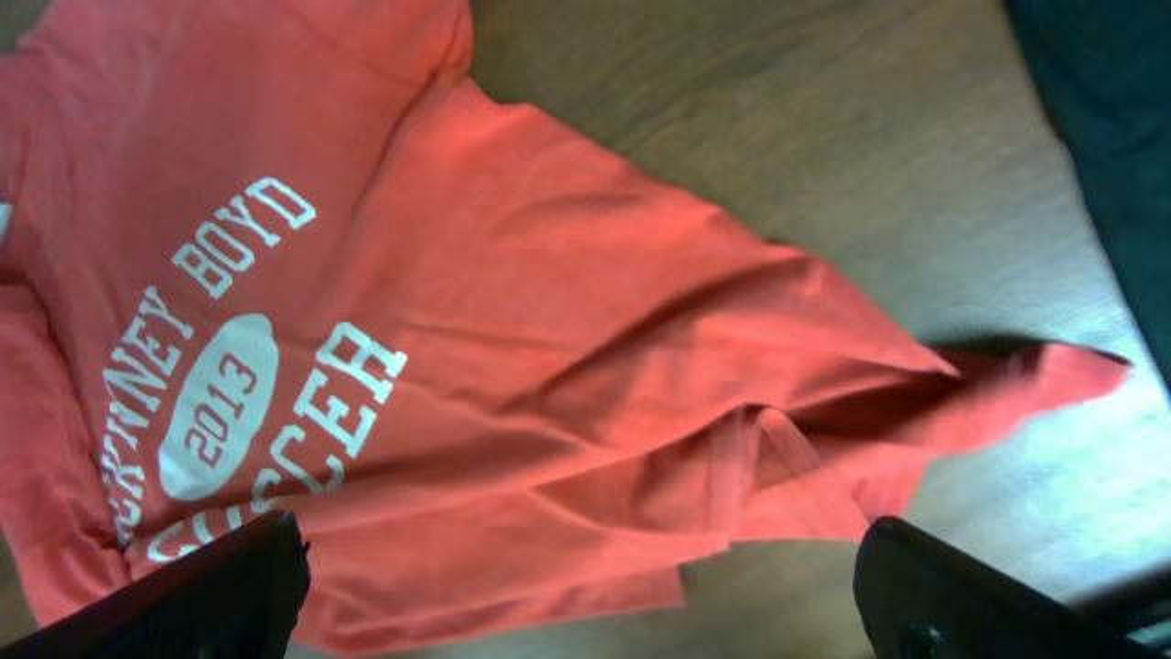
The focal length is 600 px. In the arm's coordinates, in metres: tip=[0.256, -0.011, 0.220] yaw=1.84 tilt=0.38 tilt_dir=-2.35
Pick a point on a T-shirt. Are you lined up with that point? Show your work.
T-shirt: at (376, 319)
Going straight down, the gripper lands at: (664, 354)
Gap right in the picture ≈ -0.172 m
Gap up in the picture ≈ 0.013 m
Picture right, in the arm's axes = (cos(yaw), sin(yaw)) = (cos(1.84), sin(1.84)) = (-0.266, 0.964)
Picture up, in the arm's axes = (-sin(yaw), cos(yaw)) = (-0.964, -0.266)
Move = gap right * picture right + gap up * picture up = -0.172 * (-0.266, 0.964) + 0.013 * (-0.964, -0.266) = (0.033, -0.169) m
Goal = tip + move = (0.256, -0.011) + (0.033, -0.169) = (0.289, -0.180) m
Length of the move = sqrt(0.033^2 + (-0.169)^2) = 0.172 m
Lined up (within 0.02 m)? 0.172 >= 0.02, so no
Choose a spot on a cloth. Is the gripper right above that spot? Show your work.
Cloth: at (1095, 44)
Going straight down, the gripper lands at: (664, 354)
Gap right in the picture ≈ 0.188 m
Gap up in the picture ≈ 0.144 m
Picture right, in the arm's axes = (cos(yaw), sin(yaw)) = (cos(1.84), sin(1.84)) = (-0.266, 0.964)
Picture up, in the arm's axes = (-sin(yaw), cos(yaw)) = (-0.964, -0.266)
Move = gap right * picture right + gap up * picture up = 0.188 * (-0.266, 0.964) + 0.144 * (-0.964, -0.266) = (-0.189, 0.143) m
Goal = tip + move = (0.256, -0.011) + (-0.189, 0.143) = (0.067, 0.132) m
Length of the move = sqrt((-0.189)^2 + 0.143^2) = 0.237 m
Lined up (within 0.02 m)? 0.237 >= 0.02, so no
